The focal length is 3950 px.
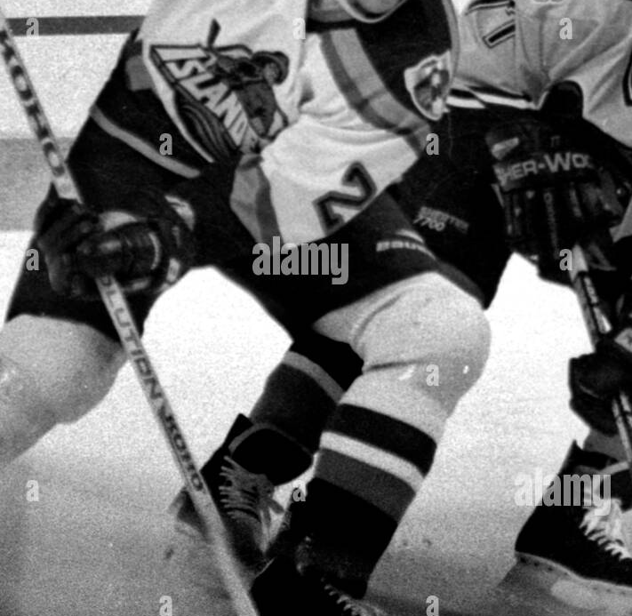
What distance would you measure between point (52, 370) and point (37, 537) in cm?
66

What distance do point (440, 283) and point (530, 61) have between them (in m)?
0.62

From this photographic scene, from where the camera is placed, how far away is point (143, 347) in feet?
16.0

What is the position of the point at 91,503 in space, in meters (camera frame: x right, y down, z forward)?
(-0.32, 0.28, 5.65)

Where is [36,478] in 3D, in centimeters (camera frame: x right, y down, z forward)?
(-41, 25, 573)

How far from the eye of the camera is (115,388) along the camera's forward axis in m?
6.18

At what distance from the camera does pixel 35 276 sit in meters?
4.99

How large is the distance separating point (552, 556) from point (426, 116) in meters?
0.76

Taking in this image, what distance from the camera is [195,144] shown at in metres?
5.17

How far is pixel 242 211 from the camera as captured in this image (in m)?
5.14

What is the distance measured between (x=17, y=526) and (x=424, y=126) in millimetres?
873

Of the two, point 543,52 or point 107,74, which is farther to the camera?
point 107,74

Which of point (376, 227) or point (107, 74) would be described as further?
point (107, 74)

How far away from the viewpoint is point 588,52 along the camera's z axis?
5.45 meters

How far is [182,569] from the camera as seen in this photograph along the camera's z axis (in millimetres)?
5410

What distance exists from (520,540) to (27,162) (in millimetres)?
1475

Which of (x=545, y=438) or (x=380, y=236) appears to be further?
(x=545, y=438)

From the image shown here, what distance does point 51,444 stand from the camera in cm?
587

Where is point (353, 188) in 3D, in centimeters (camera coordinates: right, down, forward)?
(5, -15, 506)

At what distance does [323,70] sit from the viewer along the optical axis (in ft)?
16.5

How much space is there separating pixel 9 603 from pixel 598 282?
3.28ft
